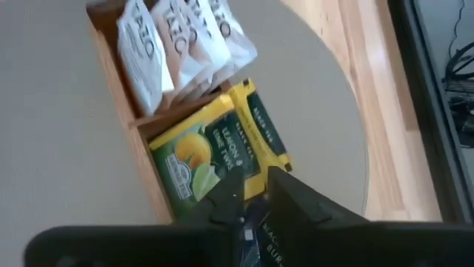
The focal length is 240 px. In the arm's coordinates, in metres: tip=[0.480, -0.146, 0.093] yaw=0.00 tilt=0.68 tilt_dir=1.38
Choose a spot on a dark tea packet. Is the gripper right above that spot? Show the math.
Dark tea packet: at (255, 231)
Going straight down, the gripper lands at: (229, 192)
Gap right in the image ~ 0.005 m
Gap up in the image ~ -0.026 m
Image right, in the arm's axes = (cos(yaw), sin(yaw)) = (cos(0.00), sin(0.00)) = (1.000, 0.000)
Image up, in the arm's axes = (-sin(yaw), cos(yaw)) = (0.000, 1.000)
Move = gap right * image right + gap up * image up = 0.005 * (1.000, 0.000) + (-0.026) * (0.000, 1.000) = (0.005, -0.026) m
Target = tip + move = (0.480, -0.146) + (0.005, -0.026) = (0.485, -0.172) m
Length of the move = sqrt(0.005**2 + (-0.026)**2) = 0.026 m
Lined up (within 0.02 m)? 0.026 >= 0.02, so no
